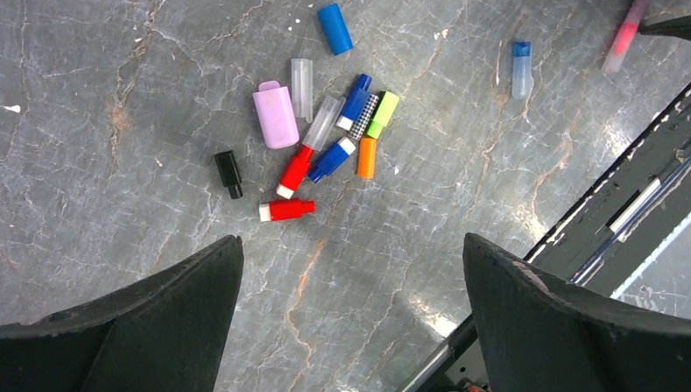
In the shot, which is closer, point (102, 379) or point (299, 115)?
point (102, 379)

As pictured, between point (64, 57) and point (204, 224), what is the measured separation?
0.135 meters

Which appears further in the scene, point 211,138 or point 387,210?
point 387,210

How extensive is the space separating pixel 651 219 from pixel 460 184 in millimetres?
228

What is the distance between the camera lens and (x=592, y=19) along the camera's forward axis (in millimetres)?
307

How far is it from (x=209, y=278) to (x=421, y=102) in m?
0.227

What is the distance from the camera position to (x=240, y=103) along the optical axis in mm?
265

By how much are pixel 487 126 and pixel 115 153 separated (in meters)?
0.280

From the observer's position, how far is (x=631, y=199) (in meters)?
0.370

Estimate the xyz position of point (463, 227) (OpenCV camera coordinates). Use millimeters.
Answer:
(105, 28, 334)

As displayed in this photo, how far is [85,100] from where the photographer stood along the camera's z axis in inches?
9.60

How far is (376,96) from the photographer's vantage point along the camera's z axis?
0.275m

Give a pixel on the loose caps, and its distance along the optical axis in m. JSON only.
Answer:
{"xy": [323, 124], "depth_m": 0.275}

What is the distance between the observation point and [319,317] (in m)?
0.325

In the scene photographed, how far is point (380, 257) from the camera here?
1.059ft

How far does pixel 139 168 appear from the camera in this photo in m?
0.262

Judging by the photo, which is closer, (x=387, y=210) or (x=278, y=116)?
(x=278, y=116)

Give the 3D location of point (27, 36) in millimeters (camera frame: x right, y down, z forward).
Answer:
(-189, -95, 228)
